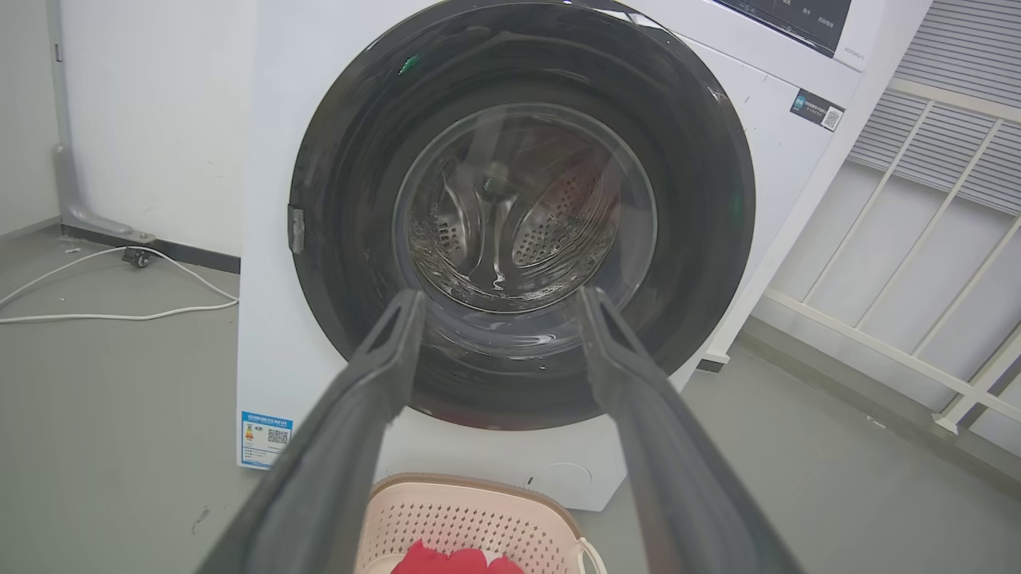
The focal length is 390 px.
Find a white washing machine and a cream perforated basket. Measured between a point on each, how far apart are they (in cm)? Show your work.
White washing machine: pixel (515, 150), depth ≈ 44.6 cm
Cream perforated basket: pixel (459, 513), depth ≈ 55.8 cm
Difference across the image ≈ 49.2 cm
Depth difference = 55.8 - 44.6 = 11.2 cm
Total distance = √(difference across the image² + depth difference²) = √(49.2² + 11.2²) = 50.5 cm
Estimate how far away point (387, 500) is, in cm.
51.3
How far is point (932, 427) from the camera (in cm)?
146.9
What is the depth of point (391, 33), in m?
0.34
